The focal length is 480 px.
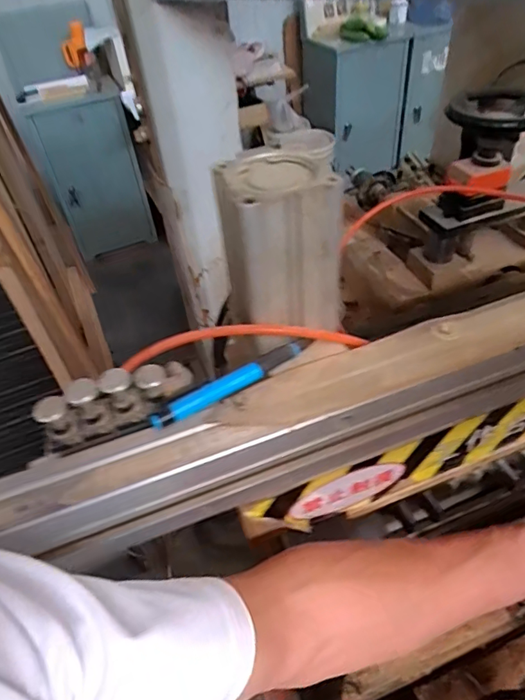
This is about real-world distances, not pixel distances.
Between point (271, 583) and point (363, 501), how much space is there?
130mm

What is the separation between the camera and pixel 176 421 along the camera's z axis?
31.2cm

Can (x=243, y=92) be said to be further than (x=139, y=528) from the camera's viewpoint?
Yes

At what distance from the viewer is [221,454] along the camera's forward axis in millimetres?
310

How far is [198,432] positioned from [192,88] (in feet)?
1.736

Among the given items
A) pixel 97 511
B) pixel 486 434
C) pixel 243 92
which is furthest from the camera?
pixel 243 92

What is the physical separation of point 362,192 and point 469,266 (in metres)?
0.377

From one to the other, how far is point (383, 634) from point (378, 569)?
4.3 cm

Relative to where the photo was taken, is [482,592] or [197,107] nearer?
[482,592]

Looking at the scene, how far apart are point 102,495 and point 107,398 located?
0.204 ft

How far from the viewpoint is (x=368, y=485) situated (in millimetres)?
413

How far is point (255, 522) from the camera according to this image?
0.378m

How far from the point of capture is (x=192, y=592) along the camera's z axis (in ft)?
0.953

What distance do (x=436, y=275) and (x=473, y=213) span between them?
94 millimetres

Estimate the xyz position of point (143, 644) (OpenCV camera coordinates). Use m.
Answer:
(-0.060, 0.148, 0.245)

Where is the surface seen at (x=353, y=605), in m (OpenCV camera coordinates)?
(0.063, 0.177, 0.339)

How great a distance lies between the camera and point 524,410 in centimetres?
43.1

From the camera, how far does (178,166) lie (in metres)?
0.849

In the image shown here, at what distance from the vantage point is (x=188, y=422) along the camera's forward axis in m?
0.312

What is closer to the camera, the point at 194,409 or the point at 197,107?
the point at 194,409

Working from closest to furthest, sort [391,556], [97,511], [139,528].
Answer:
[97,511]
[139,528]
[391,556]

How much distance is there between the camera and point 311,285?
31.7 cm

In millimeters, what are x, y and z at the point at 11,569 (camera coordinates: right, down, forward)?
(-123, 107, 235)
